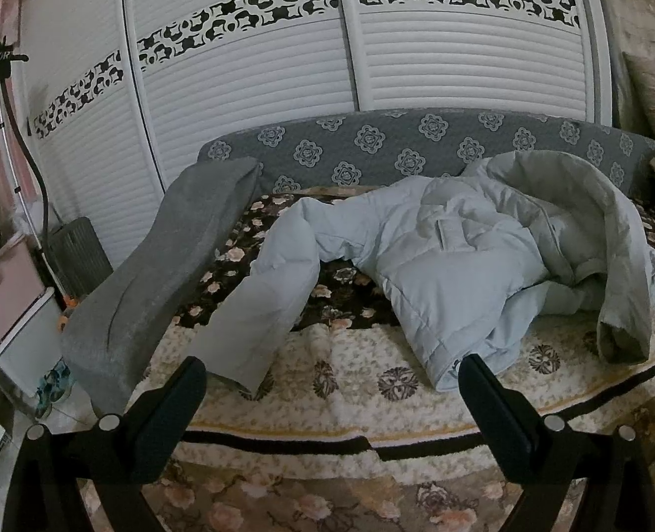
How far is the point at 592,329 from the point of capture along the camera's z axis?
1.109 ft

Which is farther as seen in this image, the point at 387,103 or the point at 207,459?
the point at 387,103

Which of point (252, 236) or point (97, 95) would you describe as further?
point (97, 95)

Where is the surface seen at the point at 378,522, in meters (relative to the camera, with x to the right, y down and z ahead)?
(0.048, 0.243, 0.213)

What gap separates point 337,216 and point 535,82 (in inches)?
42.32

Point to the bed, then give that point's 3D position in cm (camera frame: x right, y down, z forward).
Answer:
(356, 384), at (3.6, 14.7, 36.4)

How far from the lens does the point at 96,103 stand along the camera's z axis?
3.850 ft

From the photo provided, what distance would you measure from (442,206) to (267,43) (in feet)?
3.367

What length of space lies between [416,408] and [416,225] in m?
0.361

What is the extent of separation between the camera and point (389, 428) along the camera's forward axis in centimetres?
30.4

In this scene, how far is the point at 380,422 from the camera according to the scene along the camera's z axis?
314mm

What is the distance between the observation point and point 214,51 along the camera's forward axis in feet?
3.411

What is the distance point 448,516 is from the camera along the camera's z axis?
0.204 metres

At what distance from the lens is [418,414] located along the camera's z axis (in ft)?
1.027

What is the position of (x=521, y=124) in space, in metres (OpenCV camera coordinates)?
(0.611, -0.454, 0.759)

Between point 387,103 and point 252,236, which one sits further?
point 387,103

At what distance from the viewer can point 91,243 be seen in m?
1.507

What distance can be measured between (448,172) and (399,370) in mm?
716
